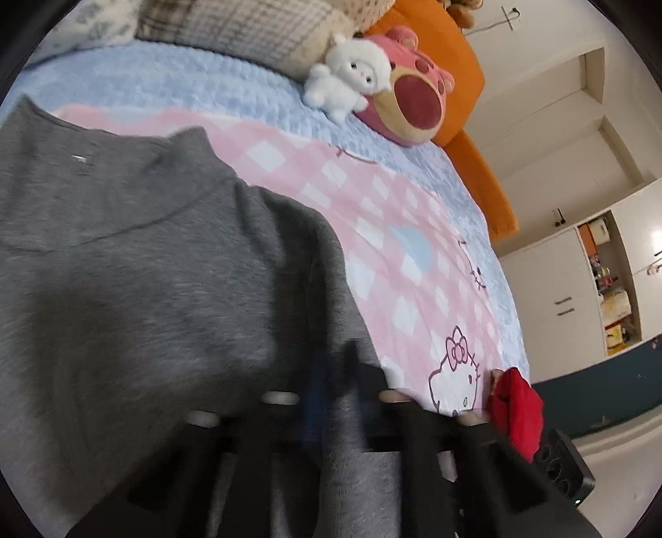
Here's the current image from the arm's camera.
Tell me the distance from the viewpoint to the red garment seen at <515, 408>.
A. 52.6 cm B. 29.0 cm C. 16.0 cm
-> B.
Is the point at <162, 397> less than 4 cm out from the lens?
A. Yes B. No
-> B.
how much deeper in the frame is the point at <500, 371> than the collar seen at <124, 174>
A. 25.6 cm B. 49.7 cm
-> A.
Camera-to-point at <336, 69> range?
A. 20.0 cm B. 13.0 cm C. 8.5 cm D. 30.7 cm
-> D.
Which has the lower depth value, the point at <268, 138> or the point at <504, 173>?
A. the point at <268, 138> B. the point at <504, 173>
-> A.
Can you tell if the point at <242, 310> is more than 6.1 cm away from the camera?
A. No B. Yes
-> B.
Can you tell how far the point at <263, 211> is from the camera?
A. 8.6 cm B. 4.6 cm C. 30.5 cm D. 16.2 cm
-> D.
